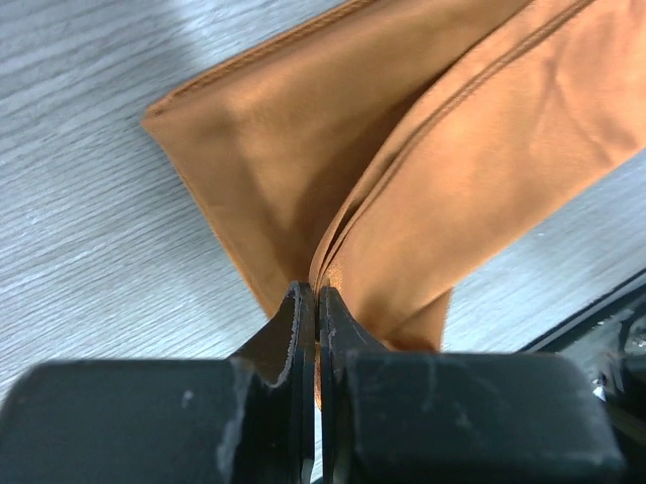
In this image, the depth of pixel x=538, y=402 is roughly 3.2 centimetres.
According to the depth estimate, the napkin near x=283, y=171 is 15.4 centimetres from the camera.
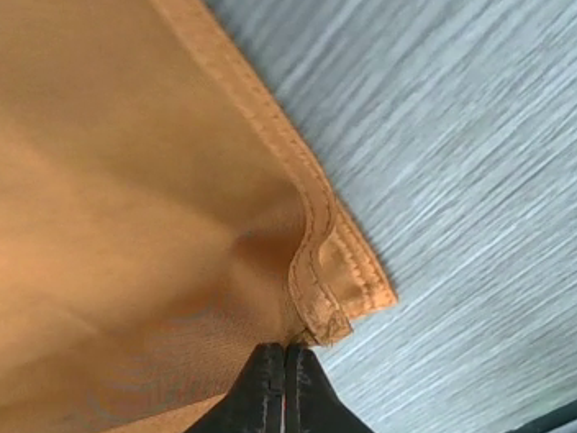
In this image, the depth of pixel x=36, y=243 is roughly 16.7 centimetres.
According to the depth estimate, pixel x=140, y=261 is 17.2 centimetres from the camera.
